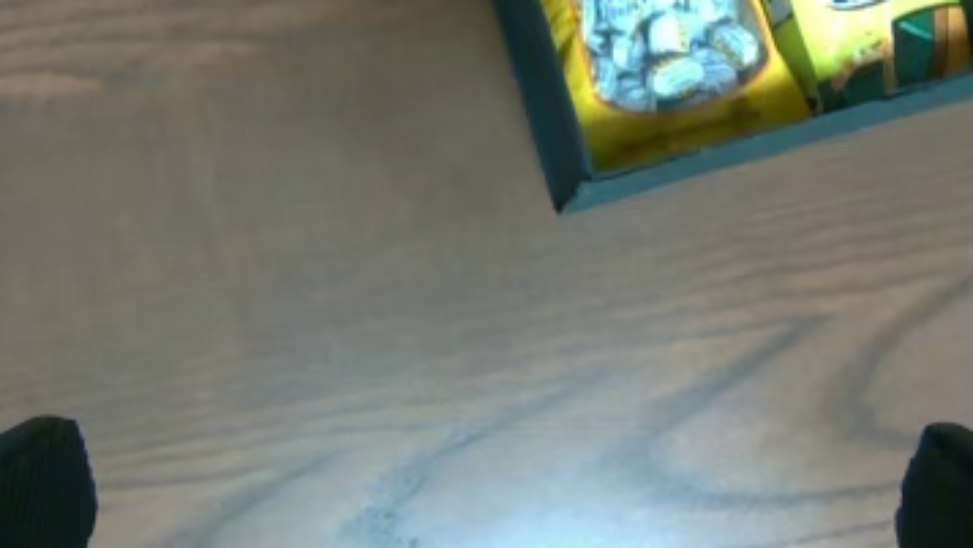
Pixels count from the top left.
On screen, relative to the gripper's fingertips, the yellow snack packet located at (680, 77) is higher.
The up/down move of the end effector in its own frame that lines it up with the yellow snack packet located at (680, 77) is 6.2 centimetres down.
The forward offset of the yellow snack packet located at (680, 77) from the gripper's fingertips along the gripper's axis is 28.0 centimetres.
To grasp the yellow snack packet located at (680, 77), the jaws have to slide right.
